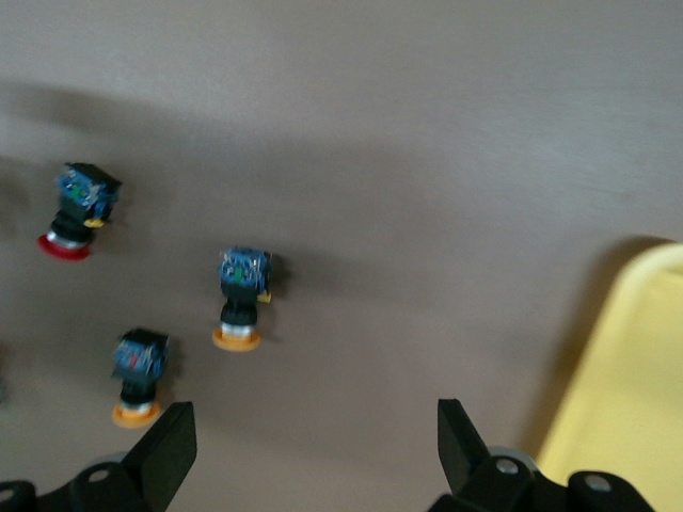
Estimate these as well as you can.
If I'm looking through this camera, how far away is pixel column 433, row 114? Tell me briefly.
=> Looks like 29.1 cm.
Please estimate how far pixel column 640, row 148 lies from pixel column 576, row 16. Tell me briefly.
=> About 9.5 cm apart.
Compare pixel column 89, row 360 with pixel column 576, row 16: which one is closer to the camera? Tell me briefly.
=> Pixel column 576, row 16 is nearer the lens.
I'd like the distance from the camera to pixel column 623, row 496. Tell me briefly.
=> Roughly 9.1 cm.
How far do you reckon pixel column 59, row 132 is from pixel column 433, row 114? Tell me briefly.
=> I'd say 31.6 cm.
please estimate depth for pixel column 127, row 446
Tell me briefly.
=> Maybe 41.8 cm.
